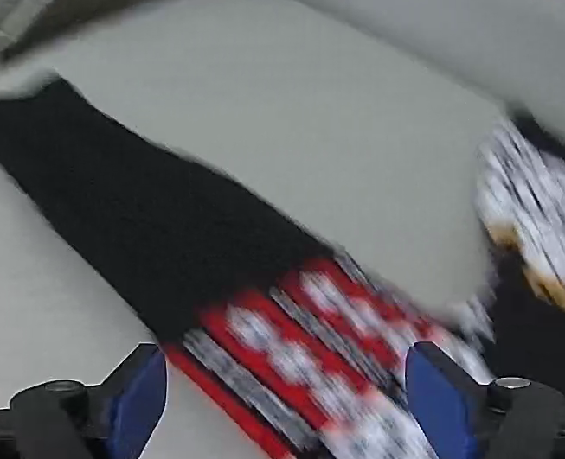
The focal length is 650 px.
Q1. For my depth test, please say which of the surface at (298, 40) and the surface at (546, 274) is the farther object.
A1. That would be the surface at (298, 40).

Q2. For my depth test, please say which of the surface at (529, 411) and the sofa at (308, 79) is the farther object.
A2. That would be the sofa at (308, 79).

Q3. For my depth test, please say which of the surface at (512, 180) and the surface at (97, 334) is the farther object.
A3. That would be the surface at (512, 180).

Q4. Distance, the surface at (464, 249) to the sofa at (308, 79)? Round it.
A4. Approximately 0.21 meters.

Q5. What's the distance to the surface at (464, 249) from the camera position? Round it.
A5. About 0.45 meters.

